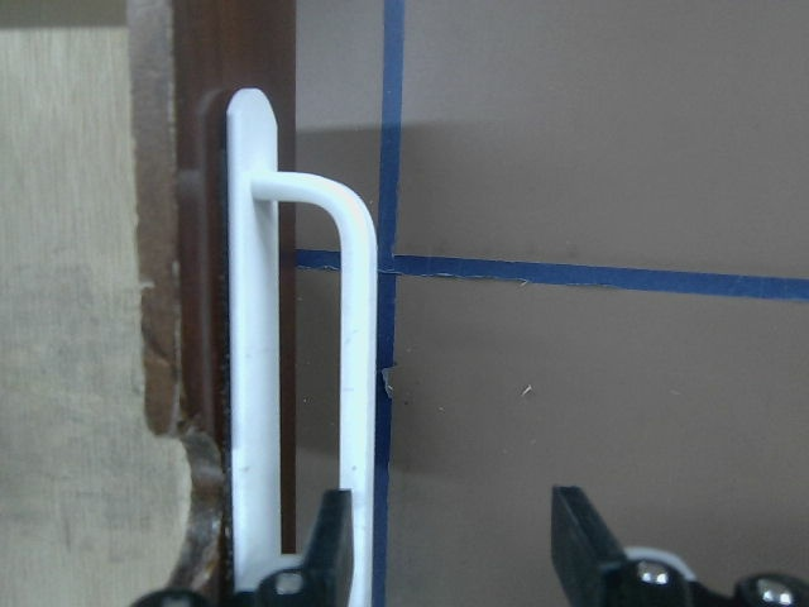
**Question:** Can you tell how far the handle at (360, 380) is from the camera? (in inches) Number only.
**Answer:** 5.8

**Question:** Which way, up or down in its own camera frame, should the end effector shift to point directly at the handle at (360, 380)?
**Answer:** up

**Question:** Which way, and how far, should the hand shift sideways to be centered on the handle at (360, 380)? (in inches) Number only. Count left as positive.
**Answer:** 0.9

